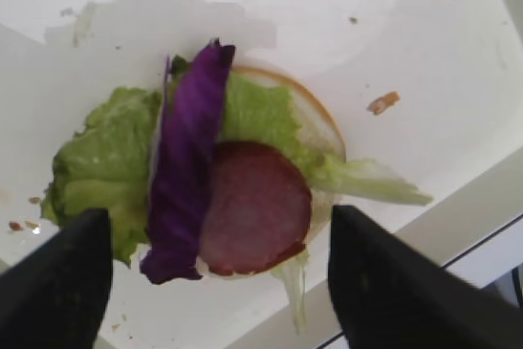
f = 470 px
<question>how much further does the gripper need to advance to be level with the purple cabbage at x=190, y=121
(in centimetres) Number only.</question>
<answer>4.6</answer>
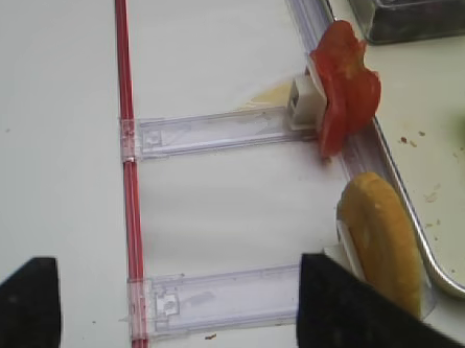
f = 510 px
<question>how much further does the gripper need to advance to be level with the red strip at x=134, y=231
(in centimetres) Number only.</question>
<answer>22.2</answer>
